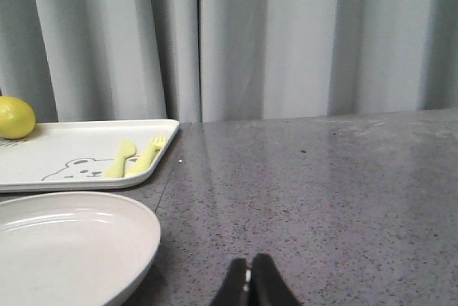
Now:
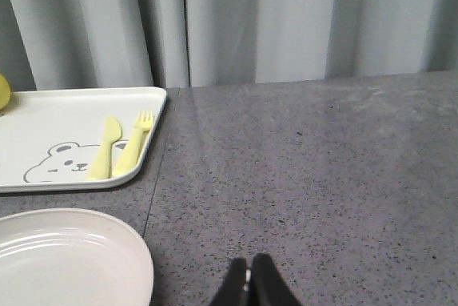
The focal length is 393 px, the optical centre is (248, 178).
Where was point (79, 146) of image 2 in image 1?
[95, 160]
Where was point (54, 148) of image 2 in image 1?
[72, 162]
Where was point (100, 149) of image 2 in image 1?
[114, 162]
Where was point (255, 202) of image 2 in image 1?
[260, 198]
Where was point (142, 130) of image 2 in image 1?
[155, 148]
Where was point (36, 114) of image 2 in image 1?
[57, 140]
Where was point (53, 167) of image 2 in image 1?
[70, 174]
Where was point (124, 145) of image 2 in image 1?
[137, 159]
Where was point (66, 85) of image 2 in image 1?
[87, 118]
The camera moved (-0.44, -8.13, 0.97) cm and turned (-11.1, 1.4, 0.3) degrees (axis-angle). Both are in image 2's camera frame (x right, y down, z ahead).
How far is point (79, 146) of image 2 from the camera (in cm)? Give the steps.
Same point in image 1: (95, 160)
Lens distortion: small
Without the rotation = (95, 160) rotated by (11.1, -1.4, -0.3) degrees = (79, 82)
Parallax in y = 82 - 146 = -64 px
Pixels from centre = 82 - 178 = -96 px
Depth = (focal length * move down - pixels from centre * move ahead) / parallax = (393 * (-8.13) - (-96) * 0.97) / (-64) = (-3195.09 - (-93.12)) / (-64) = -3101.97 / (-64) = 48.5 cm
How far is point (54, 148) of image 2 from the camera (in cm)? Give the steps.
Same point in image 1: (72, 162)
Lens distortion: small
Without the rotation = (72, 162) rotated by (11.1, -1.4, -0.3) degrees = (55, 84)
Parallax in y = 84 - 148 = -64 px
Pixels from centre = 84 - 178 = -94 px
Depth = (focal length * move down - pixels from centre * move ahead) / parallax = (393 * (-8.13) - (-94) * 0.97) / (-64) = (-3195.09 - (-91.18)) / (-64) = -3103.91 / (-64) = 48.5 cm
